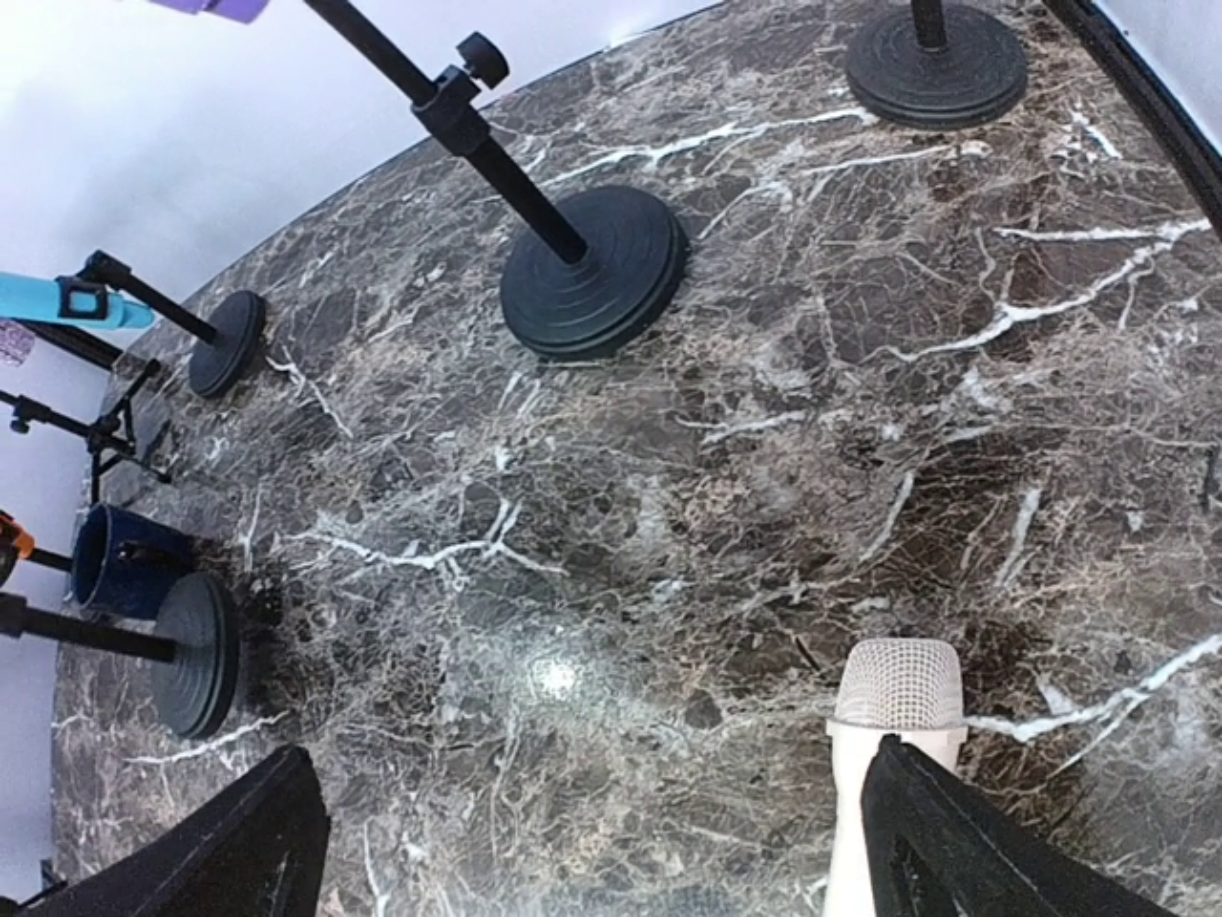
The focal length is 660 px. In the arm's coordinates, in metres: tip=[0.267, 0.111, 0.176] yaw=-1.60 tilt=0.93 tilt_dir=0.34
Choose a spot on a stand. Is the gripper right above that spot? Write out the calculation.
Stand: pixel (936, 67)
Where the gripper would land: (787, 740)
Offset right in the picture ≈ 0.139 m
Offset up in the picture ≈ 0.318 m
Picture right, in the arm's axes = (cos(yaw), sin(yaw)) = (cos(-1.60), sin(-1.60)) = (-0.029, -1.000)
Picture up, in the arm's axes = (-sin(yaw), cos(yaw)) = (1.000, -0.029)
Move = offset right · picture right + offset up · picture up = 0.139 · (-0.029, -1.000) + 0.318 · (1.000, -0.029) = (0.314, -0.148) m
Target = tip + move = (0.267, 0.111) + (0.314, -0.148) = (0.581, -0.037) m
Distance to move = √(0.314² + (-0.148)²) = 0.347 m
Lined up (within 0.02 m)? 0.347 ≥ 0.02, so no
